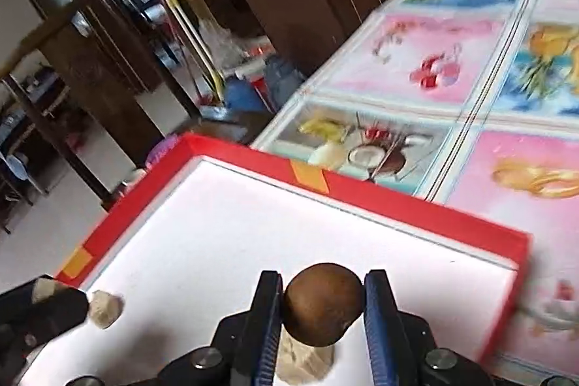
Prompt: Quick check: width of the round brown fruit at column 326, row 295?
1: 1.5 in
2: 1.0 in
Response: 2: 1.0 in

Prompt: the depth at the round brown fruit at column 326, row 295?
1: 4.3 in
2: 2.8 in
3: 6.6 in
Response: 1: 4.3 in

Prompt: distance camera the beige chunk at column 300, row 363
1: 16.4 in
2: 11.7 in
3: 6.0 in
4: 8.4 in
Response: 3: 6.0 in

